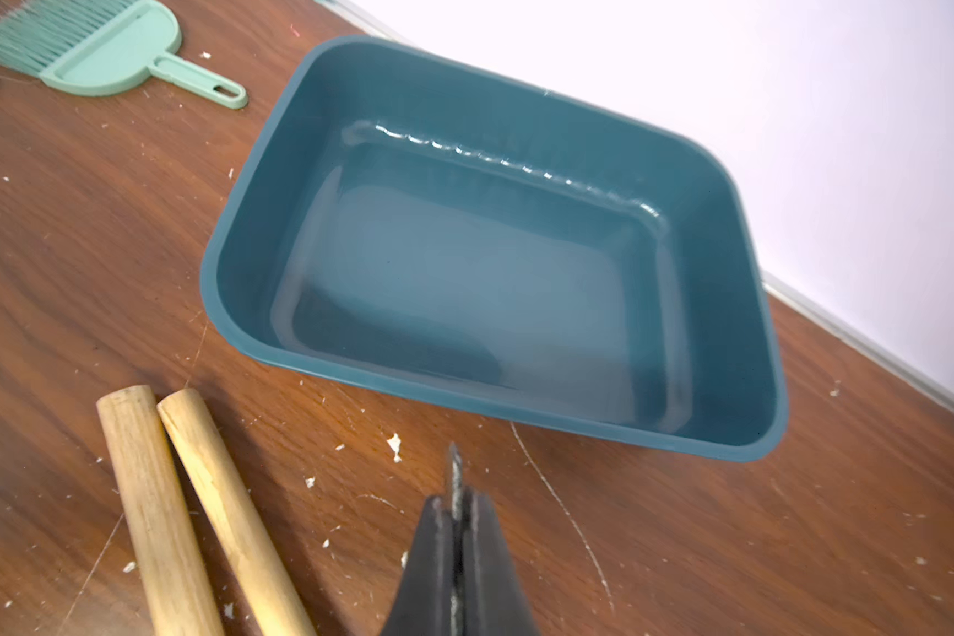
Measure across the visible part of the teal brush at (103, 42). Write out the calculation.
Real size ~ 20.6 cm
Edges: (20, 8), (246, 101)
Size in pixels = sqrt((246 - 20)**2 + (101 - 8)**2) = 244 px
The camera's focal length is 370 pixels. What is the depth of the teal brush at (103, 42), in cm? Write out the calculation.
Depth = focal length * real size / size in pixels = 370 * 20.6 / 244 = 31.2 cm
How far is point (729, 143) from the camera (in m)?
0.324
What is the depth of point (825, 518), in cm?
27.5
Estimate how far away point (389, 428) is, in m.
0.248
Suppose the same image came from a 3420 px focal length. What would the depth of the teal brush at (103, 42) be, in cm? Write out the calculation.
Depth = focal length * real size / size in pixels = 3420 * 20.6 / 244 = 288.7 cm
